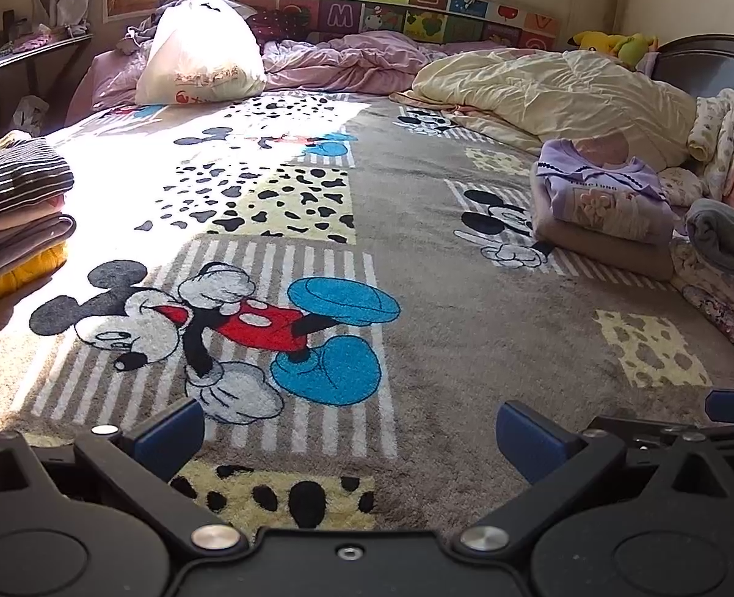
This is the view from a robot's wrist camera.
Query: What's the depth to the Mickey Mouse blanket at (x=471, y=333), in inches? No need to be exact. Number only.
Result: 18
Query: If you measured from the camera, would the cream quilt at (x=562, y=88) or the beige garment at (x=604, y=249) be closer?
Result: beige garment
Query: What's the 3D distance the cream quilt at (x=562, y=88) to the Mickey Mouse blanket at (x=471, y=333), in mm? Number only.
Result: 896
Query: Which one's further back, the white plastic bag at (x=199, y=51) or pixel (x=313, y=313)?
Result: white plastic bag at (x=199, y=51)
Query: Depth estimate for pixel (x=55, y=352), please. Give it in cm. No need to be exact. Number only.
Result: 36
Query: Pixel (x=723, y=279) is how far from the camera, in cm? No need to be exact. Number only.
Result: 52
